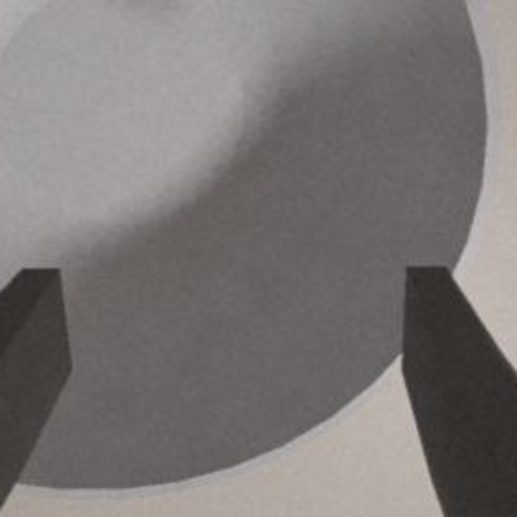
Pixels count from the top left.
Prompt: does the gripper need to shift left to line up with the bowl @ (x=116, y=120)
Reply YES or NO.
Response: YES

Prompt: how far left or right do the fingers have to go to be in line with the spot at pixel (x=71, y=286)
Answer in mm. Digits only. Use signs: + is right.
Response: -47

Prompt: Would moving the gripper 46 mm in its pointing direction leave it still before the bowl @ (x=116, y=120)? Reply YES or NO.
Response: YES

